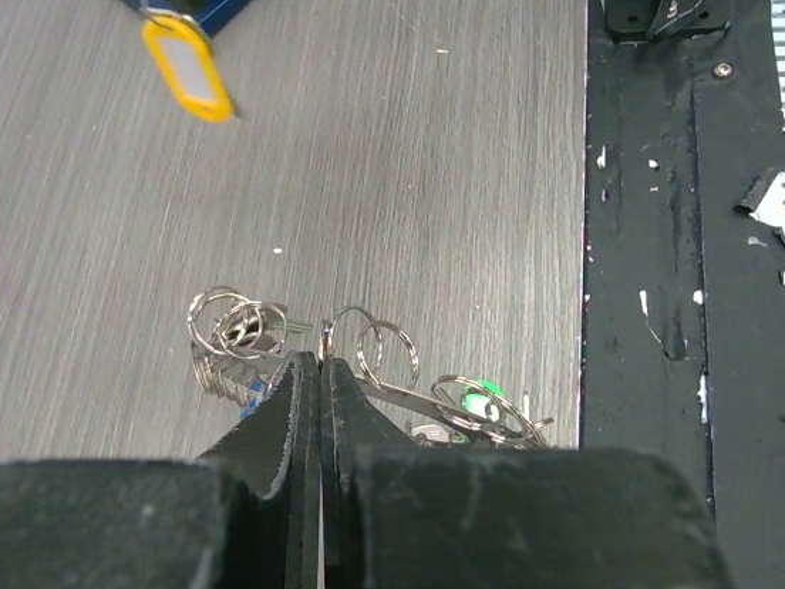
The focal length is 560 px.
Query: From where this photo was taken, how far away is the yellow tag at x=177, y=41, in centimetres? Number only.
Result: 17.9
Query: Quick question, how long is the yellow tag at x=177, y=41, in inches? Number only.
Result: 1.6
